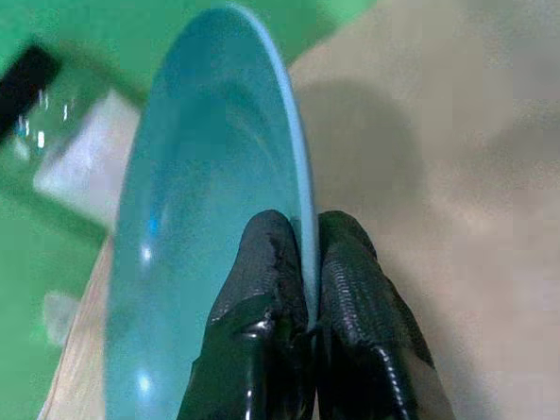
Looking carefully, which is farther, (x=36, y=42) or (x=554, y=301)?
(x=36, y=42)

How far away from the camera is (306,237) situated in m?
0.074

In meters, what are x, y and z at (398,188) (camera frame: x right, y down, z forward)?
(0.057, -0.010, 0.186)

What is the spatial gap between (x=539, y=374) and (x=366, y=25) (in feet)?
0.822

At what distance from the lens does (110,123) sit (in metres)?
0.324

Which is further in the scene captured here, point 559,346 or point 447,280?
point 447,280

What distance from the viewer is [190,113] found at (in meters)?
0.189

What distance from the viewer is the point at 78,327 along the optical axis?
345mm

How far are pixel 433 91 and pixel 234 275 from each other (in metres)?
0.178

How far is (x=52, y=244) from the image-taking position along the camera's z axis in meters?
0.367

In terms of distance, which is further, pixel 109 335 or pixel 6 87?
pixel 6 87

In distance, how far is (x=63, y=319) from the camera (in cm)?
35.8

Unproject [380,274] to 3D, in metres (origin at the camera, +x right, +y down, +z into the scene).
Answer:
(0.018, 0.012, 0.070)

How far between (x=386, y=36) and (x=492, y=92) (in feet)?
0.348

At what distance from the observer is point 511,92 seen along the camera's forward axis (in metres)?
0.172

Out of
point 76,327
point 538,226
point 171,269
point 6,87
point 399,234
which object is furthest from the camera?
point 76,327

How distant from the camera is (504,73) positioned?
180 mm

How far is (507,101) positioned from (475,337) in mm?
106

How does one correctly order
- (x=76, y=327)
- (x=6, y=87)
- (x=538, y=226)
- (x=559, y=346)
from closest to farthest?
1. (x=559, y=346)
2. (x=538, y=226)
3. (x=6, y=87)
4. (x=76, y=327)

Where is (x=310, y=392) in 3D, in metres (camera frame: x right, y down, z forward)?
(0.005, 0.030, 0.063)

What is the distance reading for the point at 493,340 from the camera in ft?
0.412

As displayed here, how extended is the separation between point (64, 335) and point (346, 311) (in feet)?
1.236

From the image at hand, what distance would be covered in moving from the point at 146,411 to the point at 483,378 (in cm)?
15.7
